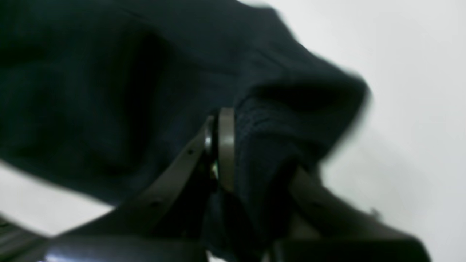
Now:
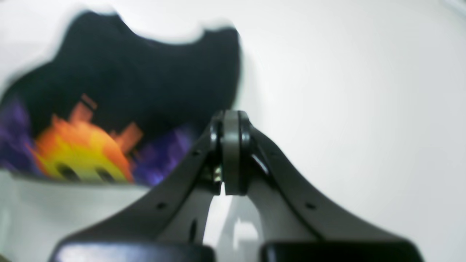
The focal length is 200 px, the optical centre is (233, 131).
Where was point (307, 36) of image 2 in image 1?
out of view
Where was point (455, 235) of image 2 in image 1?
[387, 151]
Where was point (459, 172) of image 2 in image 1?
[417, 77]
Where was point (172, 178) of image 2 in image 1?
on the gripper
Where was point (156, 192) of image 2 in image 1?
on the gripper
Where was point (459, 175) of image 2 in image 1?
[416, 82]
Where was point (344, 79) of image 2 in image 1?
out of view
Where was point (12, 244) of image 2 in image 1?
out of view
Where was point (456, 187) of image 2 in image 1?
[407, 96]
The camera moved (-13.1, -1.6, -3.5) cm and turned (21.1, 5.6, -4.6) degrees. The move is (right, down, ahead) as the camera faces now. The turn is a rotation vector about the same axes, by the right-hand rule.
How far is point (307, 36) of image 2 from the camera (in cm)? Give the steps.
Match in image 1: out of view, so can't triangulate
Depth by eye ≈ 31.9 cm
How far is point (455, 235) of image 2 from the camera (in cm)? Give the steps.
Match in image 1: (387, 151)
Lens distortion: too large to triangulate
Depth by eye ≈ 23.5 cm
